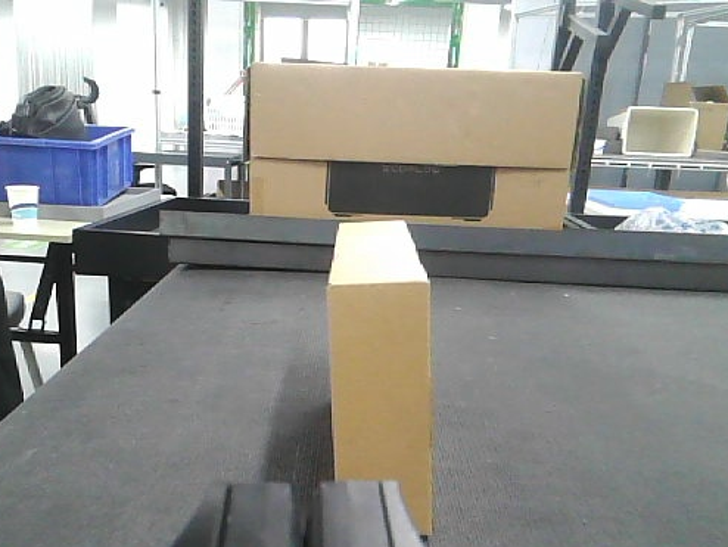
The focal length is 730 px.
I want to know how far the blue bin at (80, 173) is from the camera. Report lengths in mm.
The depth of the blue bin at (80, 173) is 1903mm.

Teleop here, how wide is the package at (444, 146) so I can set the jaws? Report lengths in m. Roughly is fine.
The real width of the package at (444, 146) is roughly 0.21m.

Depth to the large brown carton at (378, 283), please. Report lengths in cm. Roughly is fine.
The large brown carton at (378, 283) has a depth from the camera of 39cm.

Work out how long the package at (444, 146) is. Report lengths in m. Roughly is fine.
Based on the photo, the length of the package at (444, 146) is estimated at 0.45m.

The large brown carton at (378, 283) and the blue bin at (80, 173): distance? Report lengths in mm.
As the crow flies, the large brown carton at (378, 283) to the blue bin at (80, 173) is 1666mm.

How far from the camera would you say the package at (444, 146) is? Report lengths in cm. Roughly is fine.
From where the picture was taken, the package at (444, 146) is about 103cm away.

